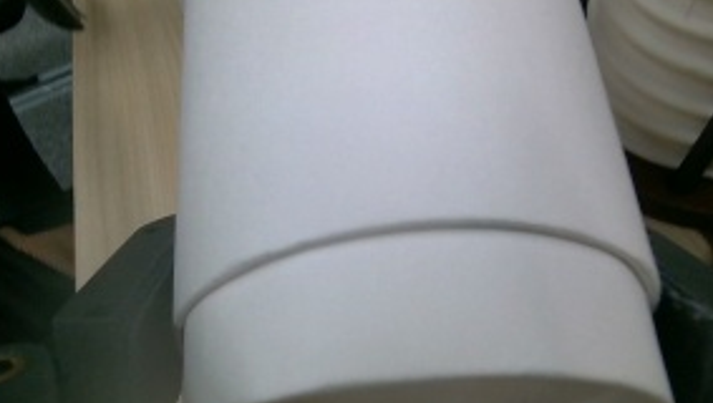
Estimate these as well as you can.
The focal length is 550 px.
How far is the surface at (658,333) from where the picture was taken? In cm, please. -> It's roughly 7.3 centimetres from the lens.
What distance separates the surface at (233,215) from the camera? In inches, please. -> Close to 2.4 inches.
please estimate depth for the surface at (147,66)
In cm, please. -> Depth: 27.5 centimetres.
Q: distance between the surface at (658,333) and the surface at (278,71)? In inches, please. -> Around 2.4 inches.
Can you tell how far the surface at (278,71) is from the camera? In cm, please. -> Depth: 6.4 centimetres.
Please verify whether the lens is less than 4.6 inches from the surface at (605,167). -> yes
